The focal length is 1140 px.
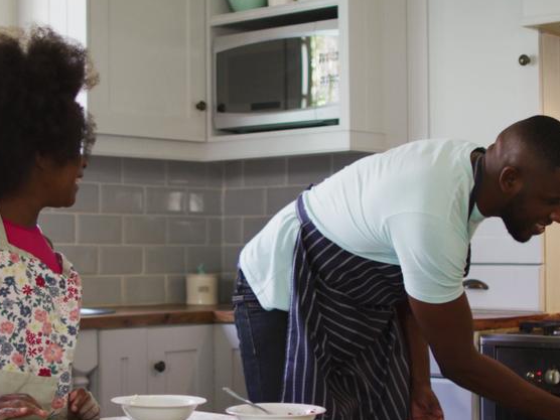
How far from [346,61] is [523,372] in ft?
3.75

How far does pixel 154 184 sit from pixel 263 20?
27.7 inches

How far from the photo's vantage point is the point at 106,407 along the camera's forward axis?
331 cm

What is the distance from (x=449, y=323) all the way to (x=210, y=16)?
2140mm

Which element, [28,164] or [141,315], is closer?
[28,164]

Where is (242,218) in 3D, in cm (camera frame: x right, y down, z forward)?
(-14, 3, 426)

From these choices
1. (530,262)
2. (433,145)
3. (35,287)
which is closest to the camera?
(35,287)

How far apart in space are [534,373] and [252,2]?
1.67 meters

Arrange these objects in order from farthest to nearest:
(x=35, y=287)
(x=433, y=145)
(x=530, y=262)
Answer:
(x=530, y=262)
(x=433, y=145)
(x=35, y=287)

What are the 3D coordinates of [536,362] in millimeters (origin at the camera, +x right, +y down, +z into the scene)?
(652, 387, 2923)

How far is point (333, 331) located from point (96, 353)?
1.13m

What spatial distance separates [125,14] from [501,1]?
1181 millimetres

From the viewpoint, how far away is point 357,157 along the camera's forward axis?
3.85 meters

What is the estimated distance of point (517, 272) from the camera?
3381 mm

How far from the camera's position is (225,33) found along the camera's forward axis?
3992 mm

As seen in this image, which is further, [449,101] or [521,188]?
[449,101]

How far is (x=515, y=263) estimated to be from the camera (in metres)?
3.38

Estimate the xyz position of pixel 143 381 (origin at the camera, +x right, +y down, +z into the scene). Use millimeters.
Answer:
(-406, 509, 3373)

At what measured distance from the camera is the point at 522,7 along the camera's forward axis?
3.27m

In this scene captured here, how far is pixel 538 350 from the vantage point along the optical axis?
2920 mm

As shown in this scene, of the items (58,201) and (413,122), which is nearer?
(58,201)

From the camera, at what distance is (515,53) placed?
3.37 m

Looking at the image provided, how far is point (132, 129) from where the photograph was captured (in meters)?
3.66
